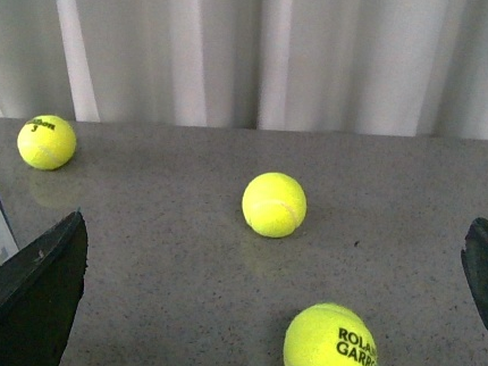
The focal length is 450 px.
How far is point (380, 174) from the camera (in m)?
0.593
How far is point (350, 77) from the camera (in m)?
0.667
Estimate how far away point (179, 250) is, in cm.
46.7
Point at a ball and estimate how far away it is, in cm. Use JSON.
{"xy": [329, 348], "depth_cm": 30.6}
